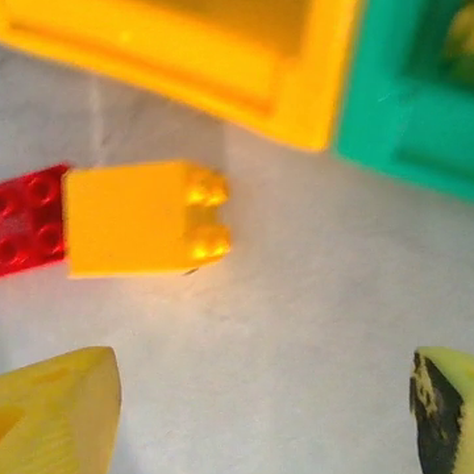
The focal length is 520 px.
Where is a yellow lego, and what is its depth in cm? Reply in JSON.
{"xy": [137, 217], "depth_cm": 14.9}
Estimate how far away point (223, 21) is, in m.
0.177
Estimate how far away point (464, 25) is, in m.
0.130
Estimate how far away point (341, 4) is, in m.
0.106
